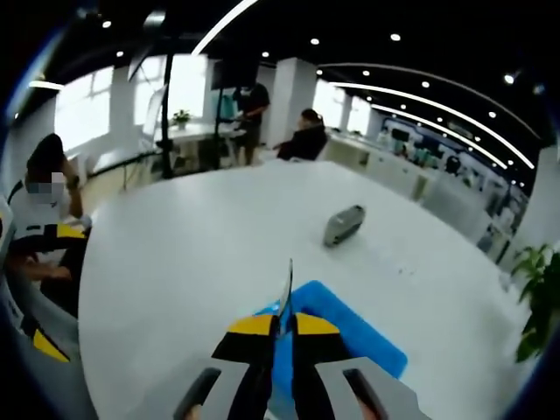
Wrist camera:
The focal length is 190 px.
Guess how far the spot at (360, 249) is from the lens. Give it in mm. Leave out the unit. 385
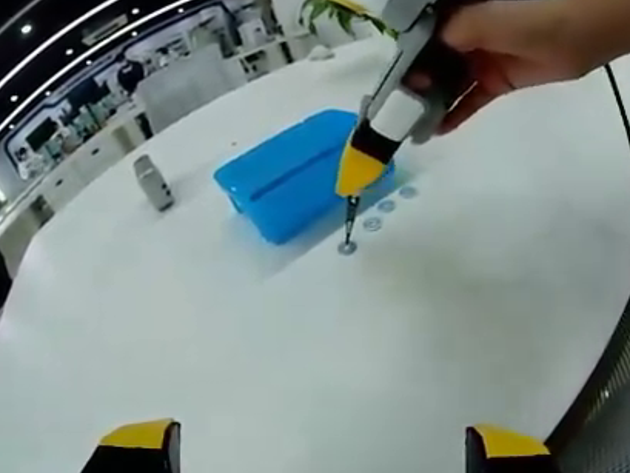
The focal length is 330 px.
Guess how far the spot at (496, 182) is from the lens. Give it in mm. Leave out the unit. 277
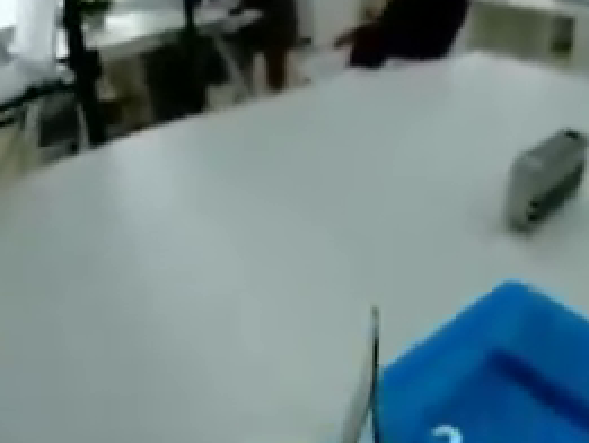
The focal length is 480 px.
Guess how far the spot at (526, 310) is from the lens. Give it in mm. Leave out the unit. 253
